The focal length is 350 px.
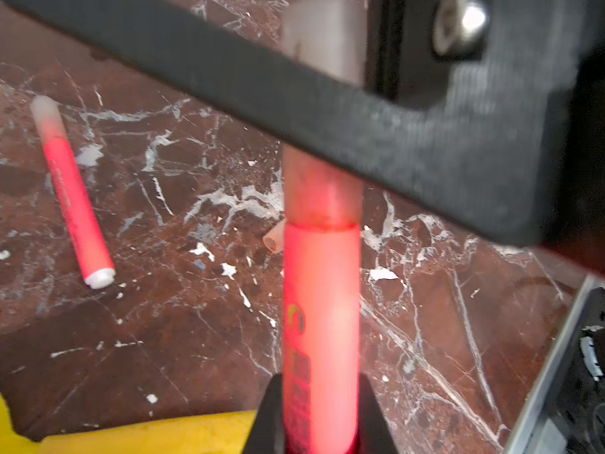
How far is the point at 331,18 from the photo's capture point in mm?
57

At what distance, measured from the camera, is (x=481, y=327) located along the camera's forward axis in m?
0.325

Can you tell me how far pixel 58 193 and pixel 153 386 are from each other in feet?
0.410

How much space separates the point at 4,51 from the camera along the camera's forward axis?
0.266m

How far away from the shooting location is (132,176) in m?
0.262

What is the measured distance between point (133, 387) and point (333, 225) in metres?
0.196

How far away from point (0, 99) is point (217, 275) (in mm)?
187

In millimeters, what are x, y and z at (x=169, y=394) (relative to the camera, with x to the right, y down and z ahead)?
(-74, 87, 215)

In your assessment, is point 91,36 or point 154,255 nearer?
point 91,36

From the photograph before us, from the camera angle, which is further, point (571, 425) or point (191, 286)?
point (571, 425)

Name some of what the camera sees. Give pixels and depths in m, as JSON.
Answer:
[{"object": "pinkish-red pen", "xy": [321, 306], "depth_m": 0.063}, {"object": "translucent pen cap", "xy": [321, 196], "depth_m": 0.060}]

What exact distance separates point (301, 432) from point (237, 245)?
20.8 cm

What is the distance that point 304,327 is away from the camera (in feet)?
0.212

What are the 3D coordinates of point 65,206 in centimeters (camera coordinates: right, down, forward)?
(-14.5, -1.3, 22.6)

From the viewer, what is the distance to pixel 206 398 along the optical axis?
22.1 cm

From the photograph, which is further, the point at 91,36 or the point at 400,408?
the point at 400,408

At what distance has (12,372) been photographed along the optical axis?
7.64 inches

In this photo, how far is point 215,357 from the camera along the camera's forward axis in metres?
0.232
